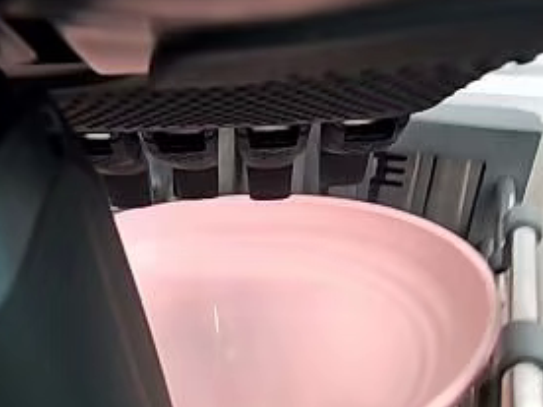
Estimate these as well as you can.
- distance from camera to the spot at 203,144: 134 mm
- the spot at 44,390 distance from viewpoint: 51 mm
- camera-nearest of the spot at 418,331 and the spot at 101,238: the spot at 101,238
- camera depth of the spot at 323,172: 146 mm
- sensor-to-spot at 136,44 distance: 56 mm
